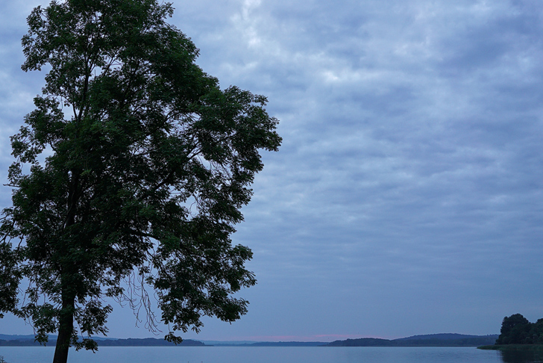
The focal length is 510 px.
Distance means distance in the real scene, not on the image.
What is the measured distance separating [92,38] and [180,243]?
11.3 m

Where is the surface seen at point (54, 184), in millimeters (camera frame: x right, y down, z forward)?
(-9666, 149, 22091)

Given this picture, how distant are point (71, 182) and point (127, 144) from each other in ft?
15.8

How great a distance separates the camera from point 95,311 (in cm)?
2427

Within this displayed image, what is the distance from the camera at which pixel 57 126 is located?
23.0 m

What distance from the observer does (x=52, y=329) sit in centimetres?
2033

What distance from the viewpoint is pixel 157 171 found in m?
23.5

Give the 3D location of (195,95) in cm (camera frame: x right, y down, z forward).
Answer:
(-353, -397, 2330)

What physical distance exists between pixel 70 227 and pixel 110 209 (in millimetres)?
1941

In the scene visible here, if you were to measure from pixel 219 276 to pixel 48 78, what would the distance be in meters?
13.2

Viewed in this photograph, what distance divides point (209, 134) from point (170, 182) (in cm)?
318

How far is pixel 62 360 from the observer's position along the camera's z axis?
2300 centimetres

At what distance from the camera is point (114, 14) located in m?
23.9

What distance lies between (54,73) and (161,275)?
11583 millimetres

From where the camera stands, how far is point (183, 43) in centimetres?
2402

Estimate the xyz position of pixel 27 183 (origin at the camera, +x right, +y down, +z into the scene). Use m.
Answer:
(-10.76, 0.08, 21.81)

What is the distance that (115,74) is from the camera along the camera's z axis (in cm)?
2423

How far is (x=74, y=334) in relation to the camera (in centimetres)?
2311
